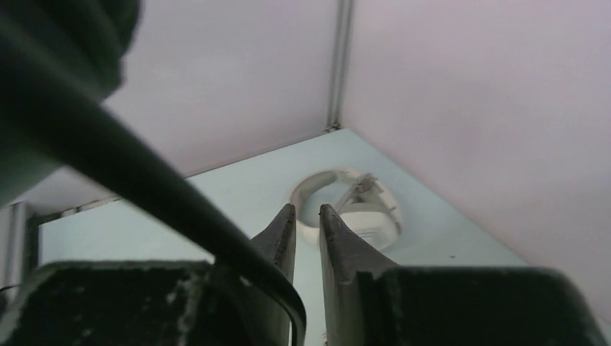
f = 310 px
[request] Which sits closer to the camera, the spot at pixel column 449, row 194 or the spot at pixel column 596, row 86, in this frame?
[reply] spot at pixel column 596, row 86
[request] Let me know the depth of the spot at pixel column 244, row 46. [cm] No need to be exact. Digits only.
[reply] 66
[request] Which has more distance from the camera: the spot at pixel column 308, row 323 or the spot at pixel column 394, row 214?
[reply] spot at pixel column 394, row 214
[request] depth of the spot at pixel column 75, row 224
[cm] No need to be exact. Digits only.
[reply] 56
